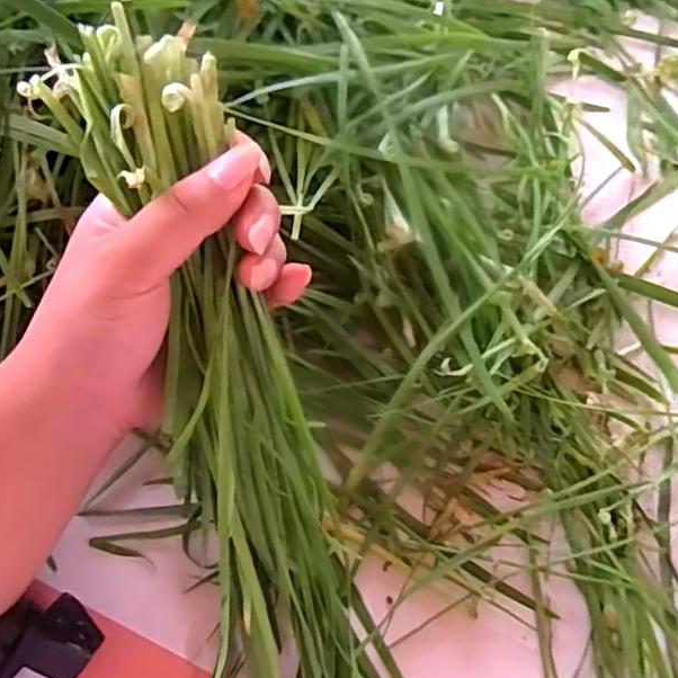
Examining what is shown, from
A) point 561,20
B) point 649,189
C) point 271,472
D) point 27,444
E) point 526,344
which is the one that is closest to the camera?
point 27,444

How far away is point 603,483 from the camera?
0.364 metres

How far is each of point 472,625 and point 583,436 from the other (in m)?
0.116

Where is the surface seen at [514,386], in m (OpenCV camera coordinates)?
(0.089, 0.026, 0.362)

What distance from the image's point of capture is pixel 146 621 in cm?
32.1

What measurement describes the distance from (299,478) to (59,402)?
10.5 centimetres

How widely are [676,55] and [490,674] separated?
0.439m

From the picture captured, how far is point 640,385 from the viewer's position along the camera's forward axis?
406 millimetres

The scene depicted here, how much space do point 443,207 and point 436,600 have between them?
20.9cm

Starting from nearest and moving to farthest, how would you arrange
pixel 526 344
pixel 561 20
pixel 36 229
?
pixel 36 229, pixel 526 344, pixel 561 20

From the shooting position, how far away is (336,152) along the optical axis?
365 millimetres

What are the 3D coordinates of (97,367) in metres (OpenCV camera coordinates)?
(-0.091, 0.011, 0.249)

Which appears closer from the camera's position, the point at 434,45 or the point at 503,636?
the point at 503,636

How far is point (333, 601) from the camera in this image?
30.7 centimetres

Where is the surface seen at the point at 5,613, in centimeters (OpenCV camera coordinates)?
(-14.6, 12.0, 27.9)

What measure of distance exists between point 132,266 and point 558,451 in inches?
9.62

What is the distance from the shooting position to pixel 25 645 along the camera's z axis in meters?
0.272

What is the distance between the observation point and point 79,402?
257mm

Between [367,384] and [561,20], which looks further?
[561,20]

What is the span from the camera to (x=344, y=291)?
398mm

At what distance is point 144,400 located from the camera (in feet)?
0.898

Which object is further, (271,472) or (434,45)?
(434,45)

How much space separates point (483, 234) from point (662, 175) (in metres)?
0.165
